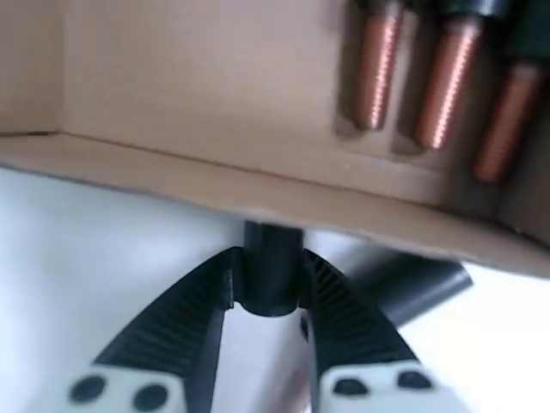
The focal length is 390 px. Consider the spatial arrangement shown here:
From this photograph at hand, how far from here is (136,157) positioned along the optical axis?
10.2 centimetres

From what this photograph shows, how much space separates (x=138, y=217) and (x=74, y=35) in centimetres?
5.4

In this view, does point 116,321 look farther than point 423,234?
Yes

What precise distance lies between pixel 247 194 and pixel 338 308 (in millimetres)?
39

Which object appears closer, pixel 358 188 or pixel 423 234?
pixel 423 234

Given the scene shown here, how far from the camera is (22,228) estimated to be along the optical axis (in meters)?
0.124

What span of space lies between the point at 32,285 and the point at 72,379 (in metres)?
0.069

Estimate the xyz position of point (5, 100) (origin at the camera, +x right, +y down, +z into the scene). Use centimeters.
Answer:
(-7.2, -2.8, 10.0)

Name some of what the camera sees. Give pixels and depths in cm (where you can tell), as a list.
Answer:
- cardboard box [258,202]
- black sleeve [271,262]: 11.3 cm

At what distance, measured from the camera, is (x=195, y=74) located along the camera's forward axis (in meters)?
0.109

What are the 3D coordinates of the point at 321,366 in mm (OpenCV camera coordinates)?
(8, 34, 81)

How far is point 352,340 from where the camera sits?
0.088m

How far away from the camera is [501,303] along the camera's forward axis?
0.388ft

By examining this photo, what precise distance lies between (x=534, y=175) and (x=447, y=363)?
0.066 m

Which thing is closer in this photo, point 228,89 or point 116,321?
point 228,89

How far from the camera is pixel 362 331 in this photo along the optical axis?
0.091m

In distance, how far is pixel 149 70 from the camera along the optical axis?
11.0cm

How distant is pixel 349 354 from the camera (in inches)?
3.31
